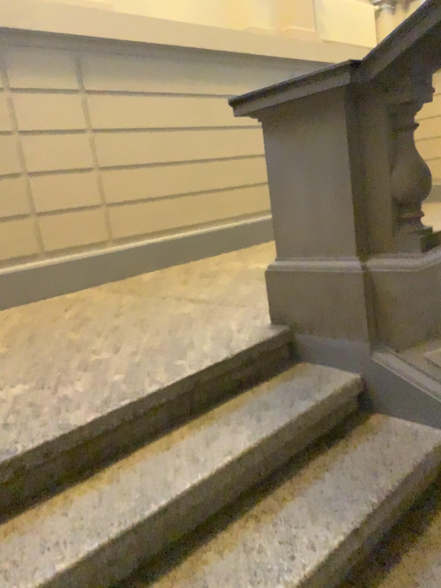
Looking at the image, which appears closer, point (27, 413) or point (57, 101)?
point (27, 413)

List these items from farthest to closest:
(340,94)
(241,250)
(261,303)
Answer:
(241,250)
(261,303)
(340,94)

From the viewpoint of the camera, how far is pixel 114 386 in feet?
5.72

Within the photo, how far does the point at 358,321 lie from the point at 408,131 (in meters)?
0.71

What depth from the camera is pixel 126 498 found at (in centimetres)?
133

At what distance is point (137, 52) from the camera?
4293 millimetres

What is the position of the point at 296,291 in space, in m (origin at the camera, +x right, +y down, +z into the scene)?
(0.32, 0.02, 2.08)

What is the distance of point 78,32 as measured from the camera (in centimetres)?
386

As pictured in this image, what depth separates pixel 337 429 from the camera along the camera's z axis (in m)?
1.82

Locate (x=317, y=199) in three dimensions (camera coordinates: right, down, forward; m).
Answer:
(0.38, -0.35, 1.95)

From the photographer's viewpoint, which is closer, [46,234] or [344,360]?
[344,360]

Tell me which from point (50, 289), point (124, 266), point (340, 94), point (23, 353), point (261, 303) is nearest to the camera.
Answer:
point (340, 94)

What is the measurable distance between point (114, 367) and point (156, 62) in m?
3.43

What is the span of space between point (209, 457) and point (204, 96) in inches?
165

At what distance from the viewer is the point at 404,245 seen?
181cm

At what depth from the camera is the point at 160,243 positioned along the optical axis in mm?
4504

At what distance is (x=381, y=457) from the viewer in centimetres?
160

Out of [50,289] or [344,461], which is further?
[50,289]

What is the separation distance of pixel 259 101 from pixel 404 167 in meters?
0.61

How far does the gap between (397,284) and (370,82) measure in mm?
709

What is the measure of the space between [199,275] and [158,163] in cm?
137

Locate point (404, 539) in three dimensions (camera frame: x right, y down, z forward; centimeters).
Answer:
(55, 75, 146)

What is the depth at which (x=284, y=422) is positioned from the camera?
1.64 m
